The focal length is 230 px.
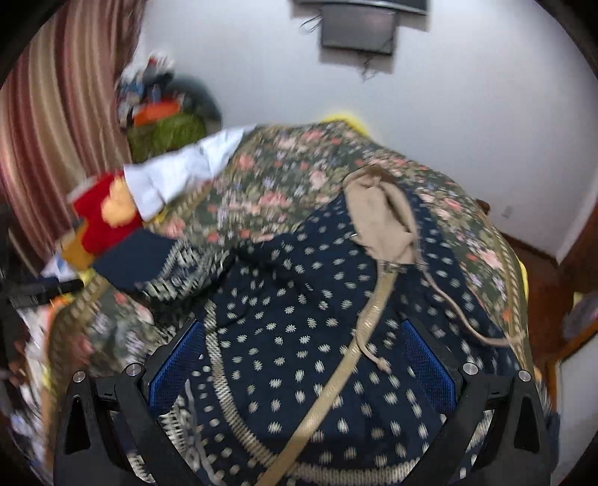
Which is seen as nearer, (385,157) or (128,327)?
(128,327)

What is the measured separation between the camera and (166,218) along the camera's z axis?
15.82 inches

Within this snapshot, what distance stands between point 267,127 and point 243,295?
0.603 metres

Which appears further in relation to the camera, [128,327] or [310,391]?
[128,327]

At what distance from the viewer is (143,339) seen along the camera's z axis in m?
0.243

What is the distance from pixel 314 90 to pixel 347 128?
747mm

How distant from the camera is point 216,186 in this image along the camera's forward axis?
0.482 m

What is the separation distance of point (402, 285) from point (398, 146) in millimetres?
1250

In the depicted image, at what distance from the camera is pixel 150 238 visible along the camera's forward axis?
34.9 cm

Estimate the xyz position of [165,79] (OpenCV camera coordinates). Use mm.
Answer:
(-861, -1091, 941)

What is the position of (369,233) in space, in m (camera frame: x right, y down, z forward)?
(0.095, -0.026, 0.312)

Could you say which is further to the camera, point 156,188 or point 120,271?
point 156,188

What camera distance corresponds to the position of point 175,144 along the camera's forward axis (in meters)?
1.212

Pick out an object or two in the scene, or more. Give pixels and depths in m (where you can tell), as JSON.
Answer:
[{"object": "navy hooded jacket", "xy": [307, 299], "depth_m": 0.273}, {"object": "floral bedspread", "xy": [283, 186], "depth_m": 0.503}, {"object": "screen", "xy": [358, 33]}, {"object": "zipper", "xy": [358, 336], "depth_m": 0.237}]

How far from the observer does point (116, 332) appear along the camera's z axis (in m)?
0.224

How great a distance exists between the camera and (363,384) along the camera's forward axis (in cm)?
19.7

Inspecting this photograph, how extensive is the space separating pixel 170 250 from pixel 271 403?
0.940 feet

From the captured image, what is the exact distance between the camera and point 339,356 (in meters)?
0.227
